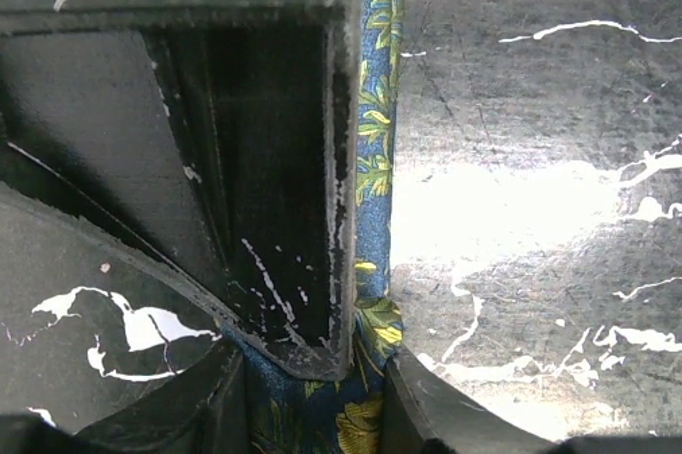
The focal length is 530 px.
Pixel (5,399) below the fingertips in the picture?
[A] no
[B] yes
[B] yes
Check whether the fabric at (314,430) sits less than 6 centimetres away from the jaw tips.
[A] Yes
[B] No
[A] Yes
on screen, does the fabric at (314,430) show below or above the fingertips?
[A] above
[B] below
[B] below
